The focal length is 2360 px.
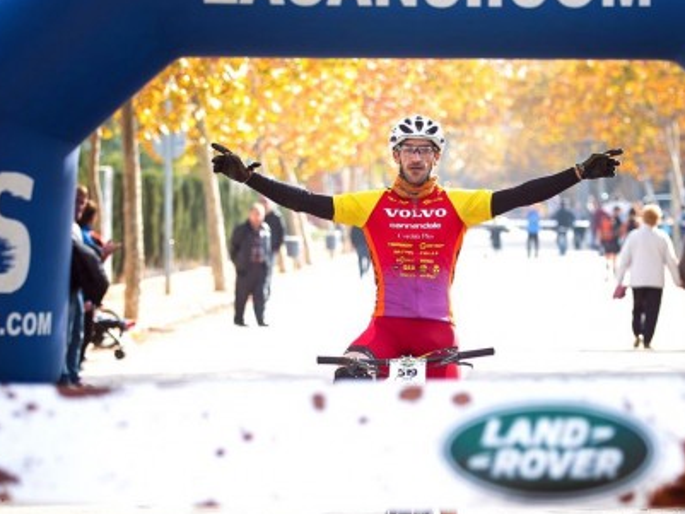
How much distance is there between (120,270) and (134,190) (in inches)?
712

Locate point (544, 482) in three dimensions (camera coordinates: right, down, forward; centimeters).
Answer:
(48, 53, 556)

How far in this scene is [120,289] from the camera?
149ft

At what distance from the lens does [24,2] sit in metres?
16.0

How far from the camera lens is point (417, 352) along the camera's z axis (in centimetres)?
945

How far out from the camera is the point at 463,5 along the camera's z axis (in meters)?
15.9

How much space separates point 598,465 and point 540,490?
150mm

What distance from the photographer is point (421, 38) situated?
16168 millimetres

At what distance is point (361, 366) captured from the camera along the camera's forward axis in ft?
29.0

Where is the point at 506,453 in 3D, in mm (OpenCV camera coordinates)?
(387, 464, 5554)

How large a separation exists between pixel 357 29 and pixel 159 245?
131ft

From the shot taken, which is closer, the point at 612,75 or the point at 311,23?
the point at 311,23

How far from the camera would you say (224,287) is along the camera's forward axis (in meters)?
46.6

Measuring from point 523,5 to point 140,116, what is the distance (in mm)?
21007

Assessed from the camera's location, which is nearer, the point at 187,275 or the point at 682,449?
the point at 682,449

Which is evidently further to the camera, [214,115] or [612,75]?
[612,75]

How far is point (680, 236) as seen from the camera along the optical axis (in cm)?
6524

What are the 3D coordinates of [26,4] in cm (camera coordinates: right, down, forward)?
(-214, -171, 1601)

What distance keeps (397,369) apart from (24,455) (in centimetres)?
325

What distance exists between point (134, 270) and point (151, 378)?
32.3ft

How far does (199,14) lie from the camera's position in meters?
16.0

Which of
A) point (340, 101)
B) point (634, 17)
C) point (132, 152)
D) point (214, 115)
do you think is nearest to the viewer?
point (634, 17)

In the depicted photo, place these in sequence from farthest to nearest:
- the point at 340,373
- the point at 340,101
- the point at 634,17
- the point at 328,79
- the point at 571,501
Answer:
the point at 340,101
the point at 328,79
the point at 634,17
the point at 340,373
the point at 571,501
